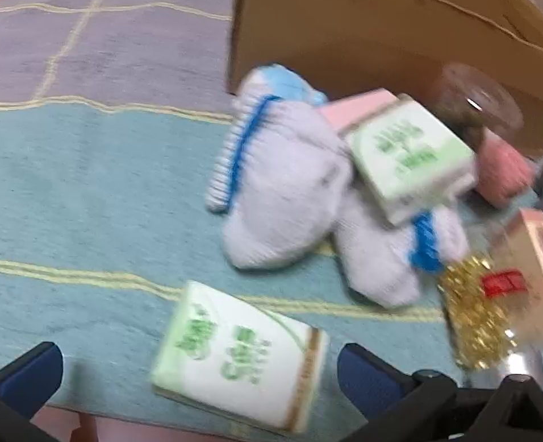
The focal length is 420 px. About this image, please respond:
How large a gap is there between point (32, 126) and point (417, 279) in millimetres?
240

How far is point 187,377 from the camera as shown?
0.478 ft

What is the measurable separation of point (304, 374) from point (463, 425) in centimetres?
8.0

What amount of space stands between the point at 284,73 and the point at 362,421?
0.625 feet

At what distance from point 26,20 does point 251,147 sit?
0.282m

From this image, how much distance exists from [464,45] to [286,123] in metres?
0.148

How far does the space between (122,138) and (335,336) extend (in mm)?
166

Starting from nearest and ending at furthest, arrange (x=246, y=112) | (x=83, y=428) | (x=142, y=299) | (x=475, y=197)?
(x=83, y=428) < (x=142, y=299) < (x=246, y=112) < (x=475, y=197)

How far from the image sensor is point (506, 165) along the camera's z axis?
0.227m

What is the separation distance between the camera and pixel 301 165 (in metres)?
0.178

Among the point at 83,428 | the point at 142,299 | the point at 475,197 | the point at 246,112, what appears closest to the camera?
the point at 83,428

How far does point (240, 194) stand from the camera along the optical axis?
0.654 feet

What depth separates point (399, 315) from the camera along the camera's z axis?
21.0 cm

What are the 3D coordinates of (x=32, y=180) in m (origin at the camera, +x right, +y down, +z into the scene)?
(-0.133, -0.025, 0.211)

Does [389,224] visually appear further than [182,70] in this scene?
No

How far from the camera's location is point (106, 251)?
0.196 m

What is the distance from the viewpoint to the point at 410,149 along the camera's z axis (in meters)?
0.180

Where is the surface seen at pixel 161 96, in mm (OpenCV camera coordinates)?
(-72, -84, 270)

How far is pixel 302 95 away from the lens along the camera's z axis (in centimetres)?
23.7

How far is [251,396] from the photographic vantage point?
15.0 centimetres

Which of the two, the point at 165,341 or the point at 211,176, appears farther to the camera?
the point at 211,176

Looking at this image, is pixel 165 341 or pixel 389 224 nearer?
pixel 165 341

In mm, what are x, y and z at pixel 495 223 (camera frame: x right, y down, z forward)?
(160, -1, 271)
